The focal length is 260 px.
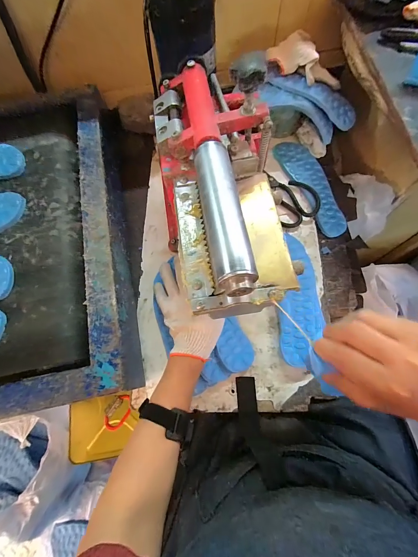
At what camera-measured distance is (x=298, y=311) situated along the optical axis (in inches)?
17.39

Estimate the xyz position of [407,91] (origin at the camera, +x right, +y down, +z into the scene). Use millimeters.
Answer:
(305, -287, 401)

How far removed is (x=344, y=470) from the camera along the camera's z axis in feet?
1.114

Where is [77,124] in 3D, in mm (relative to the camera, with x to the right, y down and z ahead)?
(-255, -301, 509)

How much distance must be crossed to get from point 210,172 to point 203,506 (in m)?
0.413

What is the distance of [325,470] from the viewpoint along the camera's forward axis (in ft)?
1.106

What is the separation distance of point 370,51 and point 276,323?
478 millimetres

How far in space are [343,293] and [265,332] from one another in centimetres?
17.8

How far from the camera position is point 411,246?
0.807 m

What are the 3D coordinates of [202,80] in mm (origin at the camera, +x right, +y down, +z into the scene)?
(-8, -250, 331)

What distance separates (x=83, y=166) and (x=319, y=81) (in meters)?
0.475

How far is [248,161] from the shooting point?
1.025 feet

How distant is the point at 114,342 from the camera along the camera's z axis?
36.1 cm

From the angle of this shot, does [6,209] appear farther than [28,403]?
Yes

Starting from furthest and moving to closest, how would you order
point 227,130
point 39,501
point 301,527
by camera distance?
1. point 39,501
2. point 227,130
3. point 301,527

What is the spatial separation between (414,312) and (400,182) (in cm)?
39.7

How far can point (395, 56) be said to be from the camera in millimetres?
422

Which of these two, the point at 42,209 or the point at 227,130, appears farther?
the point at 42,209

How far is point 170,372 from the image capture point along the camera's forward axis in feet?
1.243

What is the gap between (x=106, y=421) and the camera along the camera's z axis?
696mm

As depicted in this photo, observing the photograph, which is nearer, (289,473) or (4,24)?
(289,473)

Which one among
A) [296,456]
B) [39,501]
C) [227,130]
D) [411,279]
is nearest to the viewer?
[227,130]

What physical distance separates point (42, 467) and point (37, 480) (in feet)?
0.095
